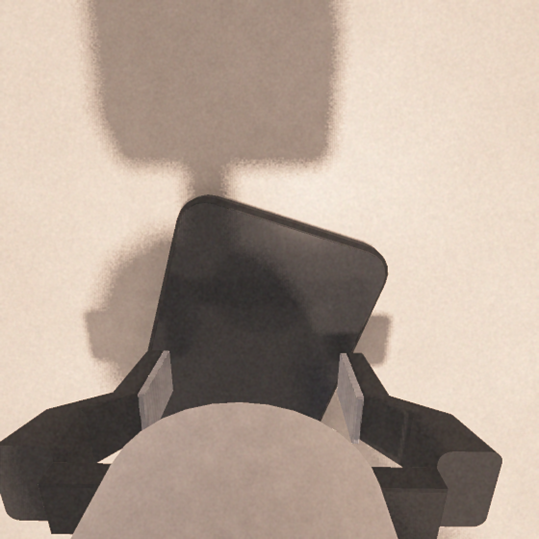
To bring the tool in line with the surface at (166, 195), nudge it left.
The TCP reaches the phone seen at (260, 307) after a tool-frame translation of 2 mm right, 21 mm up and 9 mm forward.
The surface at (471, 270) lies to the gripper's right.
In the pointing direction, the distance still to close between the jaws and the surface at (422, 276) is 16 mm.
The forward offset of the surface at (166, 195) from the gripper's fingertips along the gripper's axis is 16 mm.
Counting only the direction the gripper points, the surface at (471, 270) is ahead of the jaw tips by 16 mm.
